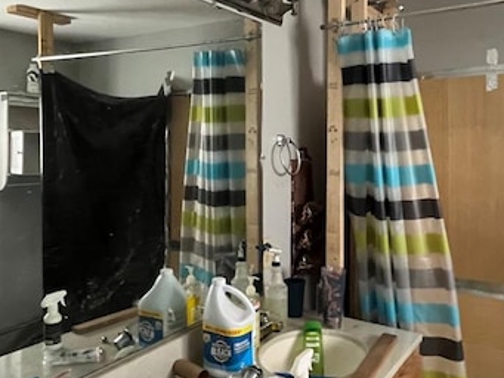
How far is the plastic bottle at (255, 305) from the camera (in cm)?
157.1
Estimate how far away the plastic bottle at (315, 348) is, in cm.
149.0
